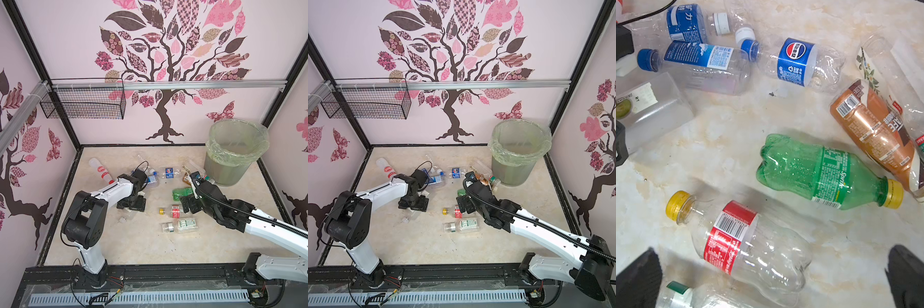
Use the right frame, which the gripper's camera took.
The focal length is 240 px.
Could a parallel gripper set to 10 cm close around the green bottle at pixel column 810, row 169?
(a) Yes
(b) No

(a) Yes

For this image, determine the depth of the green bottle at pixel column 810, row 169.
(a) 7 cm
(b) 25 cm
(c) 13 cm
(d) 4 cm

(b) 25 cm

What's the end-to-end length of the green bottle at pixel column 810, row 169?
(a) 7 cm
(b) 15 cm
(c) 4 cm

(b) 15 cm

